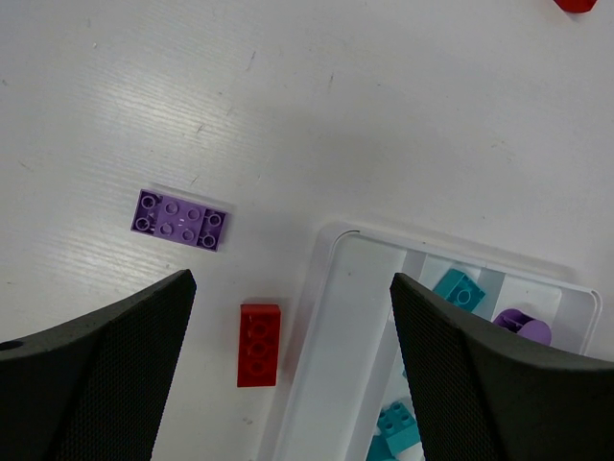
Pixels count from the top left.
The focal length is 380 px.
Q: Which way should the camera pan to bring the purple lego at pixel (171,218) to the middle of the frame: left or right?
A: left
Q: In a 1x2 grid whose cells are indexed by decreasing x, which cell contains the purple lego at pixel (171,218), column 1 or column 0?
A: column 1
